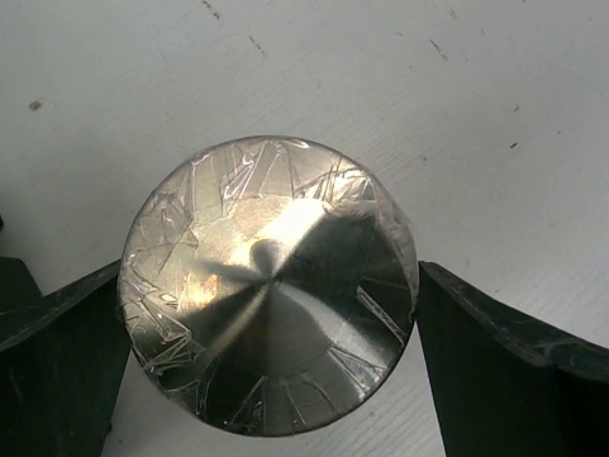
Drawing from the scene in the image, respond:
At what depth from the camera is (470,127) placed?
280 millimetres

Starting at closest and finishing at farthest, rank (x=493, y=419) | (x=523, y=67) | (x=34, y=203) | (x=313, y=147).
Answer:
1. (x=493, y=419)
2. (x=313, y=147)
3. (x=34, y=203)
4. (x=523, y=67)

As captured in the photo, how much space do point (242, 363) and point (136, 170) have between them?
0.188 meters

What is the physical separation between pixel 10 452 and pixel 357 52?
0.255 metres

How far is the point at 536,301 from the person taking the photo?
27.0cm

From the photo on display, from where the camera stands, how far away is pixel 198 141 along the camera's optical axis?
0.272 meters

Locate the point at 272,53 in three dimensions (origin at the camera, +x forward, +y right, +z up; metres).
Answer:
(0.279, -0.018, 0.099)

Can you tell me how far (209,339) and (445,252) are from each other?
0.189m

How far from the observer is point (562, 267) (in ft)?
0.896

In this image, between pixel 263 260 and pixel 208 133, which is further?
pixel 208 133

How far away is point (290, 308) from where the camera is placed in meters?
0.109

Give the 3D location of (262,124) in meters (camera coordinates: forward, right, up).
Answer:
(0.274, -0.023, 0.058)

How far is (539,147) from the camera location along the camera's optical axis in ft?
0.920

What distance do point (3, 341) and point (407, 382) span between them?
21.6 cm

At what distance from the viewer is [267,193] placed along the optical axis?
113mm

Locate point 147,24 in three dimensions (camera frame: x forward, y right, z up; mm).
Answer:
(278, -90, 116)

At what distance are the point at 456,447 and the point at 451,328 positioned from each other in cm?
2.6

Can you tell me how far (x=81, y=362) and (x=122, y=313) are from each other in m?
0.014

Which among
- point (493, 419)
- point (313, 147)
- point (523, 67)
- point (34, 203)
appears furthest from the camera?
point (523, 67)

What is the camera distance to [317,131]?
27.5 centimetres

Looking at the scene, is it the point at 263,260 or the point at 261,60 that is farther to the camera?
the point at 261,60

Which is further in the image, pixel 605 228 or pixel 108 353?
pixel 605 228

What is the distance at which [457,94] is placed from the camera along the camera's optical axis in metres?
0.282
